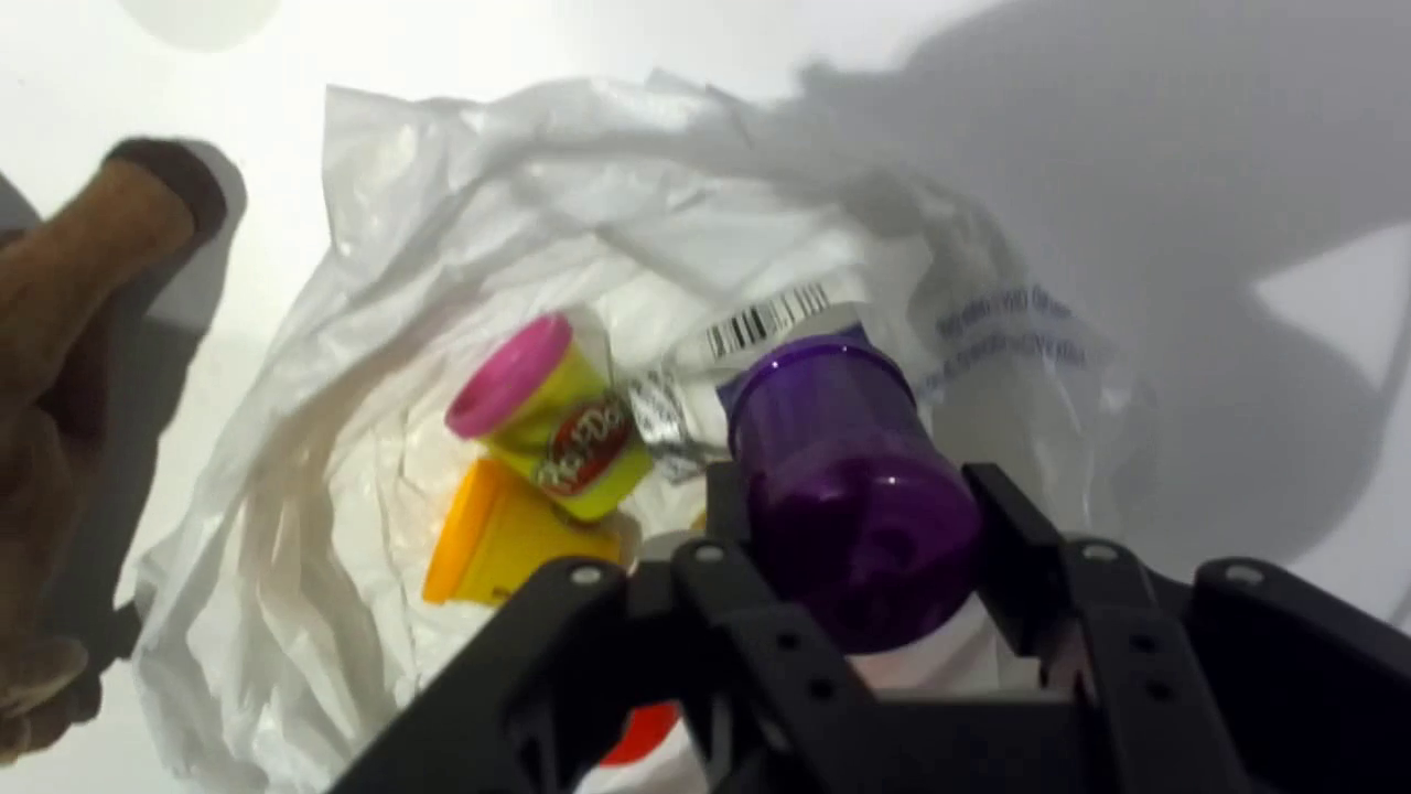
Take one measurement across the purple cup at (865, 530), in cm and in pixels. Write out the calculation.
Real size: about 7.1 cm
Opposite edges: (761, 360), (928, 634)
Apparent size = sqrt((928 - 761)^2 + (634 - 360)^2) = 321 px
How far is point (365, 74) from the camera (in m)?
0.257
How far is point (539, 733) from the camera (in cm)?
9.4
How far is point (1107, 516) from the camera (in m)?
0.255
